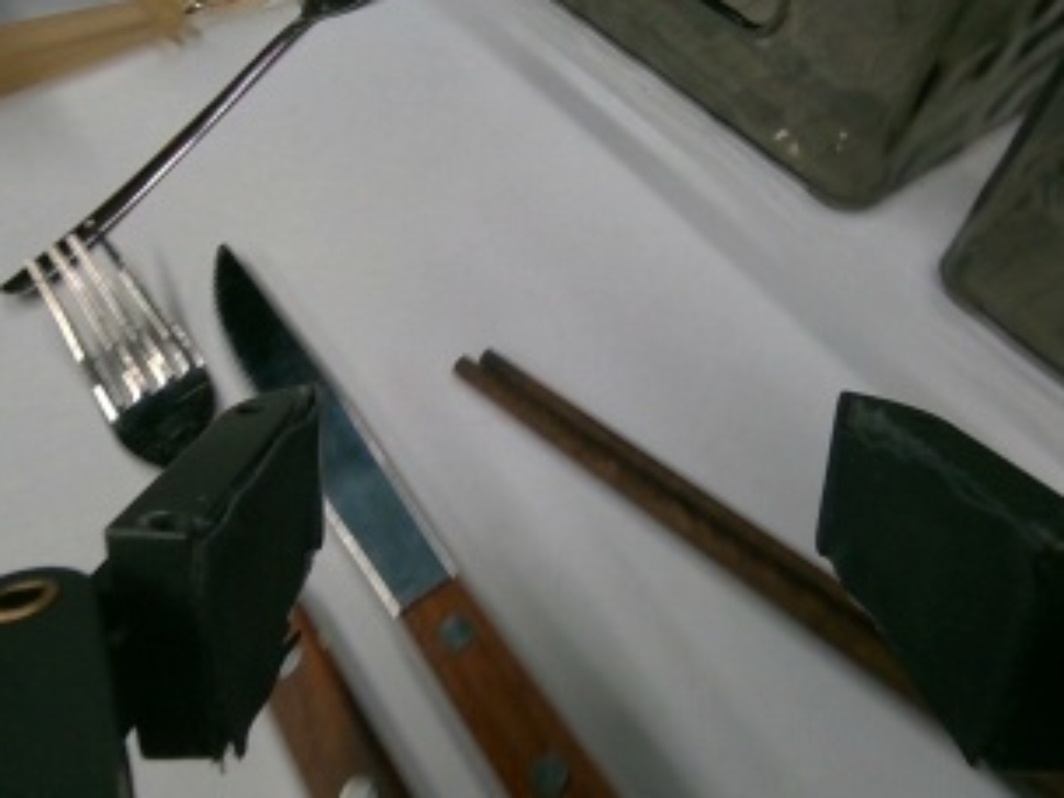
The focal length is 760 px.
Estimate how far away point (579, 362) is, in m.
0.168
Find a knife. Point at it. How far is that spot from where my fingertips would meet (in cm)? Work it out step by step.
Where the fingertips would meet: pixel (556, 422), depth ~ 11.2 cm
Knife: pixel (540, 761), depth ~ 11.8 cm
Forward = object depth - fingertip depth = 11.8 - 11.2 = 0.6 cm
Right of the fingertips ~ -0.2 cm
Down from the fingertips ~ 5.3 cm
Total distance = sqrt(forward**2 + right**2 + down**2) = sqrt(0.6**2 + (-0.2)**2 + 5.3**2) = 5.3 cm
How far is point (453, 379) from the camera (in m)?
0.169
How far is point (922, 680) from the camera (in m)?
0.078
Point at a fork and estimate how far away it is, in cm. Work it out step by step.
Location: (134, 351)
Edges: (86, 370), (167, 315)
Apparent span = sqrt((167 - 86)**2 + (370 - 315)**2) = 98 px
True span ~ 2.2 cm
Distance = focal length * true span / apparent span = 760 * 2.2 / 98 = 17.1 cm
